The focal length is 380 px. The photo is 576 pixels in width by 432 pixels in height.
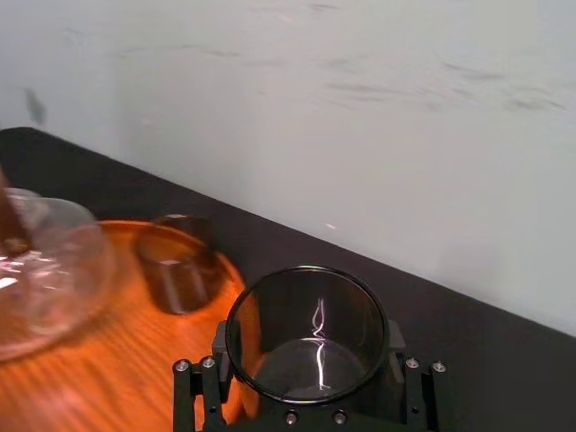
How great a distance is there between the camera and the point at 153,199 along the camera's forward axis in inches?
19.94

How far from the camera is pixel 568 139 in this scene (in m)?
0.250

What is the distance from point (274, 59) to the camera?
1.170ft

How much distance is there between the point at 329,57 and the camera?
1.063ft

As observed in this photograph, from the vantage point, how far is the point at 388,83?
0.305 metres

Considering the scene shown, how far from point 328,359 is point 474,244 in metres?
0.201

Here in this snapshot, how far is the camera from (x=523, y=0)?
232mm

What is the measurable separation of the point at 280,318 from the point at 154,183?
1.363 feet

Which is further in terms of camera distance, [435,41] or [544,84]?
[435,41]

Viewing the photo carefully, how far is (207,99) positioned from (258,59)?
93mm

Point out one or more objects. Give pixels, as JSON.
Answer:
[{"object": "glass", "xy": [306, 333]}]

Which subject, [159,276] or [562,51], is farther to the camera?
[159,276]

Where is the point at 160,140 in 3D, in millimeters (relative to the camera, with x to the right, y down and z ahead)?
(-175, -104, 523)

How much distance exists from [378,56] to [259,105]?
13.9 centimetres

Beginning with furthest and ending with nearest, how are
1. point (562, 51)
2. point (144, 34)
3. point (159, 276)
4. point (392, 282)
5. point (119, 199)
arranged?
point (119, 199) → point (144, 34) → point (392, 282) → point (159, 276) → point (562, 51)

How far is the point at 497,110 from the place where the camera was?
26.8 cm

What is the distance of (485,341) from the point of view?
0.291m

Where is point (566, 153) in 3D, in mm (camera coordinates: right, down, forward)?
(193, -43, 254)
